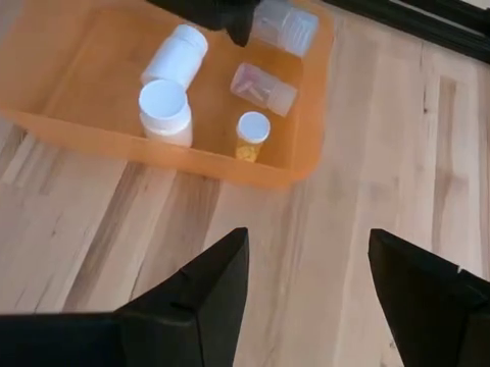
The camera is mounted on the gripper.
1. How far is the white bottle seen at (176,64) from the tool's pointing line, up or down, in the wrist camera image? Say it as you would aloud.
five centimetres up
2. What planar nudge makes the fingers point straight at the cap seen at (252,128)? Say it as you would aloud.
three centimetres to the left and zero centimetres up
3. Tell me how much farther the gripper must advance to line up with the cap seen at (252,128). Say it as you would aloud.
seventeen centimetres
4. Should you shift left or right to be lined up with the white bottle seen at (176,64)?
left
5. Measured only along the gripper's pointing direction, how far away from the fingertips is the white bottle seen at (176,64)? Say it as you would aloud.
twenty-two centimetres
